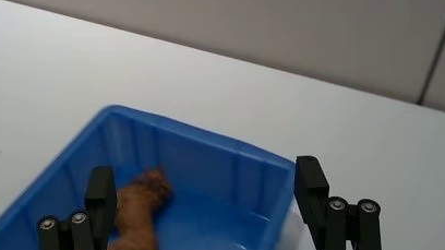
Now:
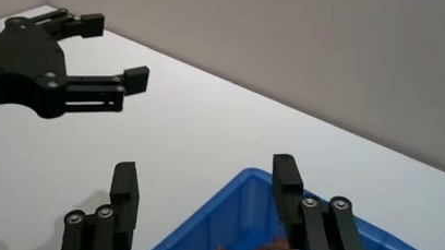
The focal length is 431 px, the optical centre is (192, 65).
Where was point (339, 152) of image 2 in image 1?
[202, 73]
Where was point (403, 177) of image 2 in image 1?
[260, 86]
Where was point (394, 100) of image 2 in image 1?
[245, 16]
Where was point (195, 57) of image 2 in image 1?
[48, 0]
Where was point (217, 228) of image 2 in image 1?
[81, 173]
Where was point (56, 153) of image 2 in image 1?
out of view
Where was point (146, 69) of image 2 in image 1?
out of view
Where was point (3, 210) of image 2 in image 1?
out of view
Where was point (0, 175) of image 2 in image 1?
out of view
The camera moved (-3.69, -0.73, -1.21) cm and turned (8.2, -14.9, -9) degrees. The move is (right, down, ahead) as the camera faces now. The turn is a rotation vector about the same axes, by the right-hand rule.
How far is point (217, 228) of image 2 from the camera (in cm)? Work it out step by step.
Match in image 1: (81, 173)
Lens distortion: small
Corrected for the turn = (81, 173) rotated by (-8.2, 14.9, 9) degrees = (173, 226)
Disparity in x = 173 − 217 = -44 px
Pixels from centre = 173 − 192 = -19 px
Depth = (focal length × move right − pixels from centre × move ahead) ÷ disparity = (431 × (-3.69) − (-19) × (-1.21)) ÷ (-44) = (-1590.39 − 22.99) ÷ (-44) = -1613.38 ÷ (-44) = 36.7 cm
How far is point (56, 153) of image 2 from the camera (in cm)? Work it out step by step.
Match in image 1: out of view, so can't triangulate
Estimated depth ≈ 51.4 cm
